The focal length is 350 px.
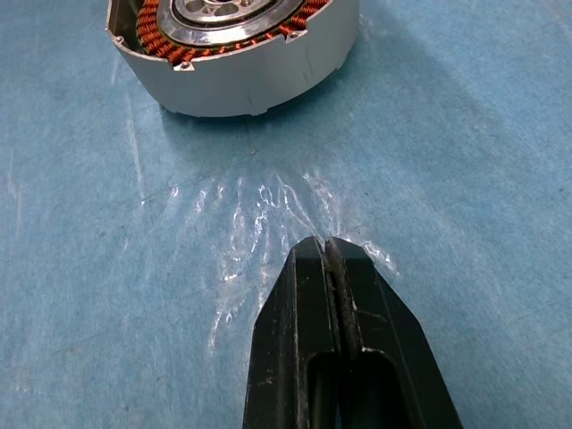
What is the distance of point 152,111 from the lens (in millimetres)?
143

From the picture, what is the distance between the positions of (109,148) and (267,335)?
108 mm

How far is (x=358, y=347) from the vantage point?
2.36 inches

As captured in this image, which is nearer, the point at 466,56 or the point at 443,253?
the point at 443,253

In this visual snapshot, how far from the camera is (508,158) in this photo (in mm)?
106

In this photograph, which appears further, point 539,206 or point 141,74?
point 141,74

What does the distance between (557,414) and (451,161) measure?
68 mm

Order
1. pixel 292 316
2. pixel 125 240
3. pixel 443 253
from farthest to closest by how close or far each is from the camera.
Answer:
pixel 125 240 → pixel 443 253 → pixel 292 316

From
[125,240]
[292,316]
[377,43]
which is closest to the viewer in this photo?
[292,316]

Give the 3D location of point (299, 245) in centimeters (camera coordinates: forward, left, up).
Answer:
(9.4, -0.5, -0.8)

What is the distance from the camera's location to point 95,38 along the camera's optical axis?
0.174 meters

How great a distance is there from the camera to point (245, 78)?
0.111 metres

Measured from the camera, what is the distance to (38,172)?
13.9 centimetres

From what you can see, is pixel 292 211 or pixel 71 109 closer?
pixel 292 211

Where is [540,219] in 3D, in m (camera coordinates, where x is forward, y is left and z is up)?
(0.096, -0.071, -0.001)

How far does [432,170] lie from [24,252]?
140 millimetres

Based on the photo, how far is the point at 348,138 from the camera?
11.9 cm

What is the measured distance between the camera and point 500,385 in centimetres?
8.1

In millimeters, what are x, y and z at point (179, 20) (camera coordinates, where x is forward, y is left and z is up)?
(129, 38, 73)

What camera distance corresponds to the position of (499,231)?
0.318ft

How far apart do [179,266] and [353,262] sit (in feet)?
0.182

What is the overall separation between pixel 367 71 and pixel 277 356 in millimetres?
112

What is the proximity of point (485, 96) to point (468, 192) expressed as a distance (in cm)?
3.8
